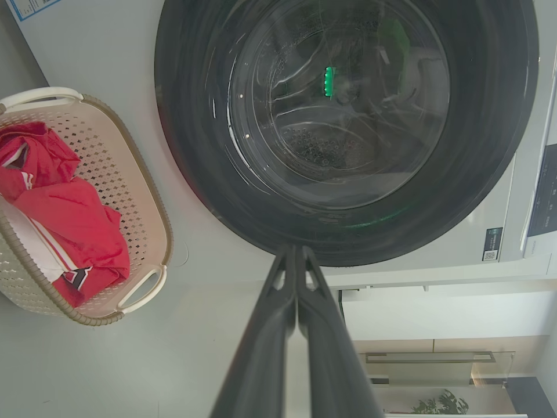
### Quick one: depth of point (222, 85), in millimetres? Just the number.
417

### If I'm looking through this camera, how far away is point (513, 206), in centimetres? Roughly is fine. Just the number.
42

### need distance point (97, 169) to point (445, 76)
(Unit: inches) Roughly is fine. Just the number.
21

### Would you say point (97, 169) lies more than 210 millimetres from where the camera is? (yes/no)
Yes

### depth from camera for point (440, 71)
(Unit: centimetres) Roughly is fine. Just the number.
37

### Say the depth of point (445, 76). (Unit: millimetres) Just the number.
371

